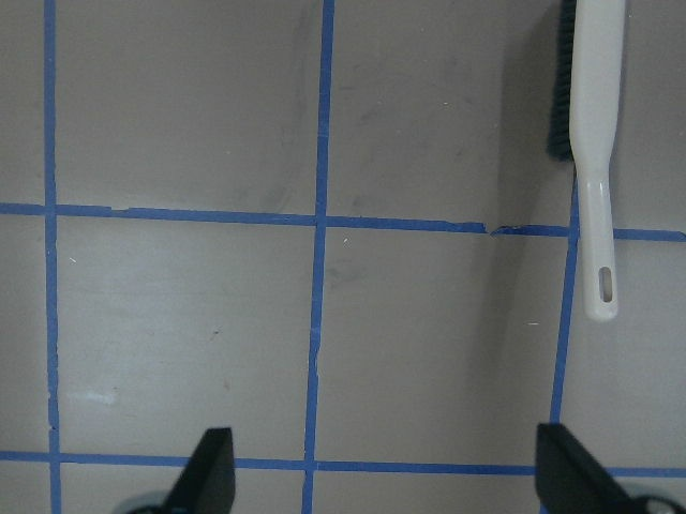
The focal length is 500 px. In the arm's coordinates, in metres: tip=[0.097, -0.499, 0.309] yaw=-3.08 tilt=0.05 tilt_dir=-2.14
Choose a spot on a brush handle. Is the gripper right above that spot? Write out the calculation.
Brush handle: at (598, 26)
Where the gripper would land: (349, 303)
Gap right in the image: about 0.201 m
Gap up in the image: about 0.228 m
Image right, in the arm's axes = (cos(yaw), sin(yaw)) = (cos(-3.08), sin(-3.08)) = (-0.998, -0.062)
Image up, in the arm's axes = (-sin(yaw), cos(yaw)) = (0.062, -0.998)
Move = gap right * image right + gap up * image up = 0.201 * (-0.998, -0.062) + 0.228 * (0.062, -0.998) = (-0.186, -0.240) m
Target = tip + move = (0.097, -0.499) + (-0.186, -0.240) = (-0.089, -0.739) m
Length of the move = sqrt((-0.186)^2 + (-0.240)^2) = 0.304 m
Lined up (within 0.02 m)? 0.304 >= 0.02, so no
